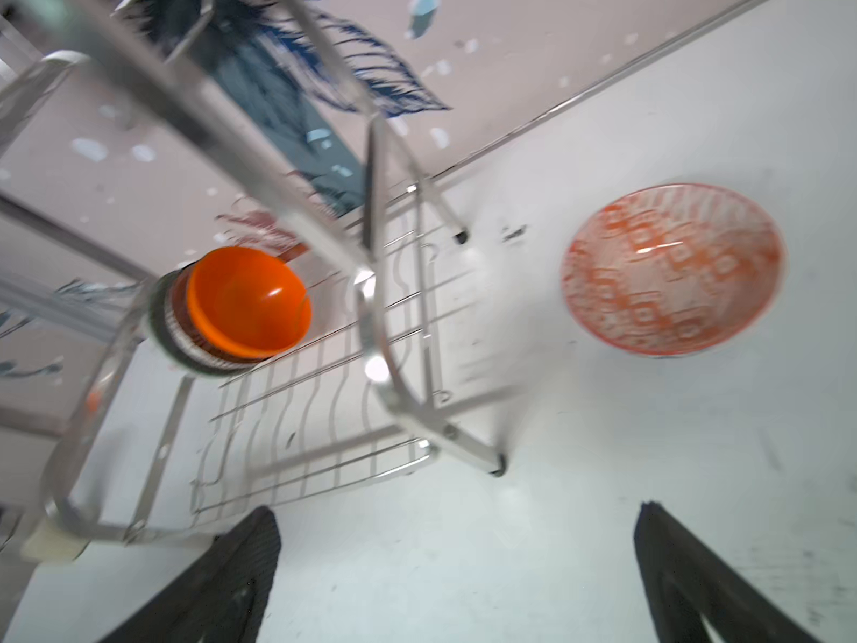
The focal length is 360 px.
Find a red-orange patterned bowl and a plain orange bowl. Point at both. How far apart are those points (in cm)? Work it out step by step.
Red-orange patterned bowl: at (675, 258), depth: about 26.2 cm
Plain orange bowl: at (249, 305), depth: about 37.9 cm
Difference across the image: about 37.7 cm
Depth difference = 37.9 - 26.2 = 11.7 cm
Distance = sqrt(difference across the image^2 + depth difference^2) = sqrt(37.7^2 + 11.7^2) = 39.5 cm
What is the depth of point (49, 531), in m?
0.45
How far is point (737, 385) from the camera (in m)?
0.22
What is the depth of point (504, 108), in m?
0.46
